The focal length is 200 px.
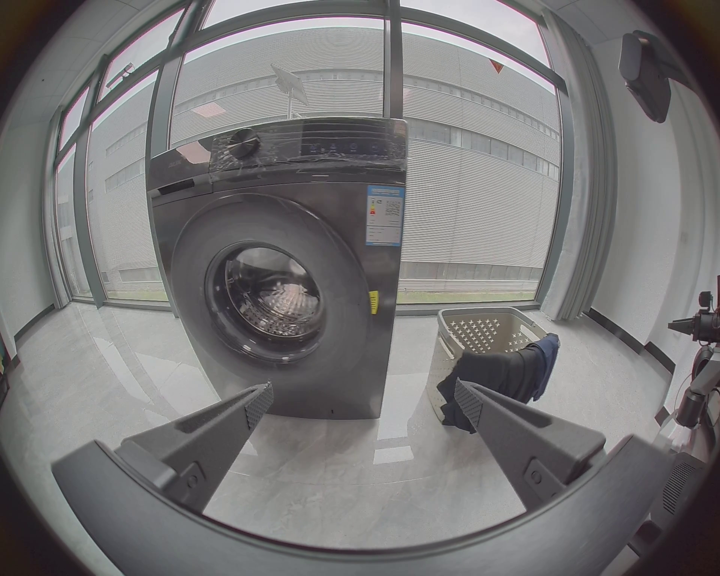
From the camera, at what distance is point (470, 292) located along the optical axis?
1.346 meters

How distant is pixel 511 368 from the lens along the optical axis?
1.381 ft

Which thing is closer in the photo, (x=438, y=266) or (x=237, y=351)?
(x=237, y=351)

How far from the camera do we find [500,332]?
69.2 cm

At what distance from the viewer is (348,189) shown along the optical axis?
319 millimetres

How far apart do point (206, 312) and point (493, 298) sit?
1756 mm

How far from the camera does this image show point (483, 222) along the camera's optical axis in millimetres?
1138

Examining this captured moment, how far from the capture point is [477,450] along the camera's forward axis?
0.464 metres

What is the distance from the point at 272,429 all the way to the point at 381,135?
866 mm

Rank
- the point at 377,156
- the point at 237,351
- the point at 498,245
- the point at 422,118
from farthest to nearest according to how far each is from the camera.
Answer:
the point at 498,245 > the point at 422,118 > the point at 237,351 > the point at 377,156

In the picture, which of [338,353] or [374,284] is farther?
[338,353]

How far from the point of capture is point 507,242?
1.202 m

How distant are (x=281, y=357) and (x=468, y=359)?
478 millimetres

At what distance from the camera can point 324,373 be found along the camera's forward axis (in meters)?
0.494

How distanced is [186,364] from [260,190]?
3.283ft

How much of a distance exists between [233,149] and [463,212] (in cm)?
124.6

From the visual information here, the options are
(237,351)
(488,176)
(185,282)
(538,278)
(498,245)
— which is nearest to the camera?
(185,282)

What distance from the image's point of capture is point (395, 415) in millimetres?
628

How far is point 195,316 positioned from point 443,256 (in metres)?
1.298

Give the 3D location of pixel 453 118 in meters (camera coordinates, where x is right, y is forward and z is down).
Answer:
(0.560, 0.858, -1.010)

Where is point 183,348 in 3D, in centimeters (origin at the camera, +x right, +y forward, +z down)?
(-100.4, 84.6, 34.7)

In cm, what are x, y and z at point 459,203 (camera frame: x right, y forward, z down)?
(62.8, 108.6, -52.7)

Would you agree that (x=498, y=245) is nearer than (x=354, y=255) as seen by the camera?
No
